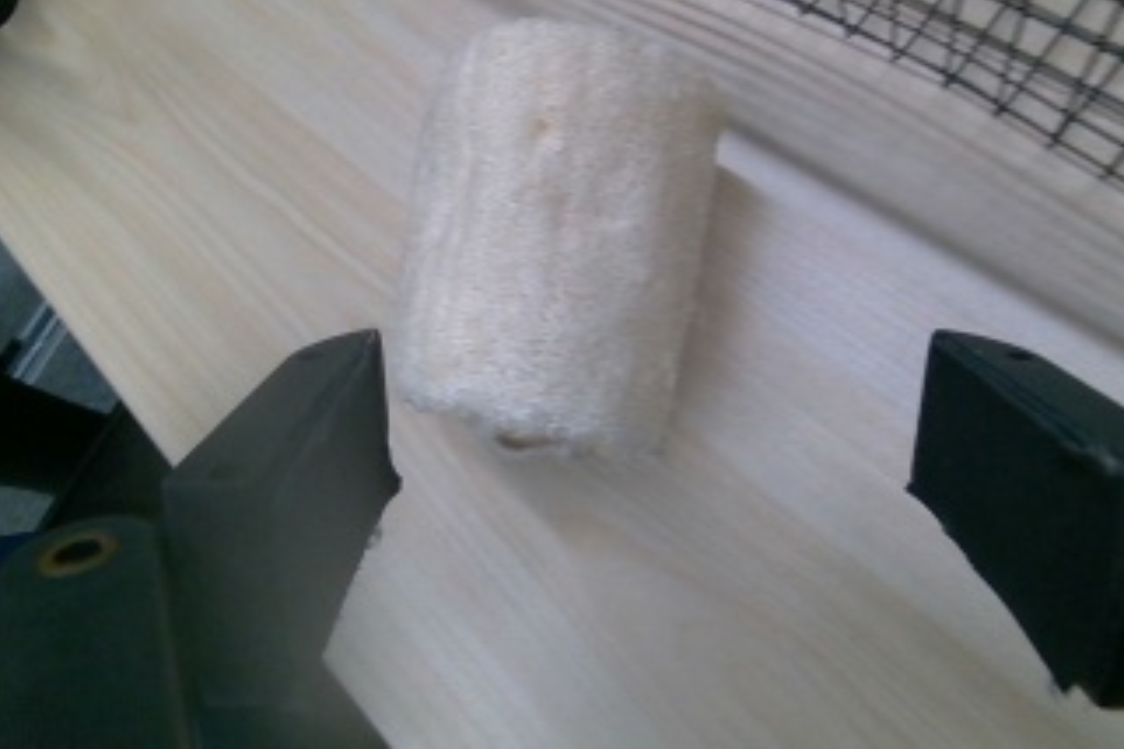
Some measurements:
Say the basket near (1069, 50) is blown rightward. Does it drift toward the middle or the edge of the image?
The edge
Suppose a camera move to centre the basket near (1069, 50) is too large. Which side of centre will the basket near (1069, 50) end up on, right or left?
Left
